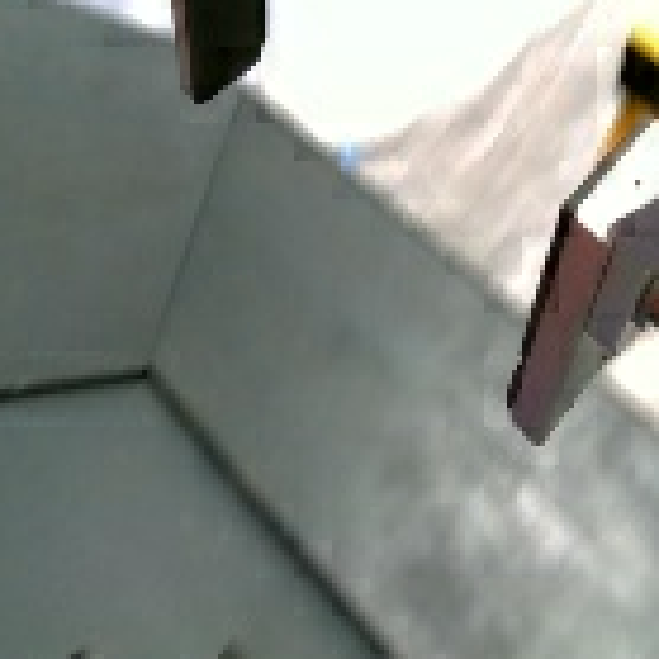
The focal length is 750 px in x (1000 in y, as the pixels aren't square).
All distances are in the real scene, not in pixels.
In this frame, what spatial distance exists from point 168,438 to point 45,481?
10.4 centimetres

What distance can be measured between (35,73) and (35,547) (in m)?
0.25

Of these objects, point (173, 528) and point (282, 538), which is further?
point (282, 538)

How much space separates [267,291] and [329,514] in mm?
147

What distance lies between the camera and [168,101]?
593 mm

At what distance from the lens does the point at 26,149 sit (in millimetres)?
483

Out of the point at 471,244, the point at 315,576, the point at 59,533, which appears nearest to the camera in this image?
the point at 59,533

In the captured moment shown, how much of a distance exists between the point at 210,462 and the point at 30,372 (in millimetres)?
127

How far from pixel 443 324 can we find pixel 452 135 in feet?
0.53

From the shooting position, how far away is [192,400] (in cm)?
53.1

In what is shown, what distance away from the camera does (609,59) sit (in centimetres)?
57.8

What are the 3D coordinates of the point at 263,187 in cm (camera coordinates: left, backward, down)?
(5.4, -60.9, -8.7)

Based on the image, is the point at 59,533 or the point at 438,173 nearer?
the point at 59,533

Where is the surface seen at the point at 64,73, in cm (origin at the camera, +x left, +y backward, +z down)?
(18.5, -51.5, -13.4)

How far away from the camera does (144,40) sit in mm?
579

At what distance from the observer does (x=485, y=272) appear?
2.113 feet

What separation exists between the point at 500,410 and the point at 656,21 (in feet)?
0.74

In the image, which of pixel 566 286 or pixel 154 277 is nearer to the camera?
pixel 566 286

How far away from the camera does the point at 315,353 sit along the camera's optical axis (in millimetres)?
536

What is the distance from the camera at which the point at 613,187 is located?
11.2cm

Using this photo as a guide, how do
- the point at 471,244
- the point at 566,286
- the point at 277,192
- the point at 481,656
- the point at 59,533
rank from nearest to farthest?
the point at 566,286 < the point at 59,533 < the point at 481,656 < the point at 277,192 < the point at 471,244

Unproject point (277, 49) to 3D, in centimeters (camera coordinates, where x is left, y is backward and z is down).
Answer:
(5.1, -72.8, -20.4)

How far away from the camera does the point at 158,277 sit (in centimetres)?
56.7
